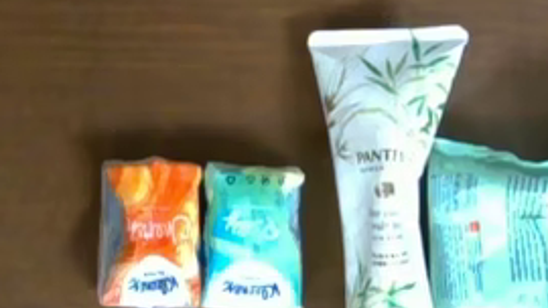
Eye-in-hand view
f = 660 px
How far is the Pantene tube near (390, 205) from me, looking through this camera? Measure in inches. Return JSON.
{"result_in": 12.7}
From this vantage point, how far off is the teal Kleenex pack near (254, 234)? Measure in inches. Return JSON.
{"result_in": 12.9}
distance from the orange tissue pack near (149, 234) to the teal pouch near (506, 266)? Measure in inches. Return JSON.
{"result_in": 7.1}
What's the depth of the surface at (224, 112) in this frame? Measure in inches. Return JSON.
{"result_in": 14.1}
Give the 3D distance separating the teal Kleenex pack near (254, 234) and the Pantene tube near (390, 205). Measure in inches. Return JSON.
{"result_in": 2.6}
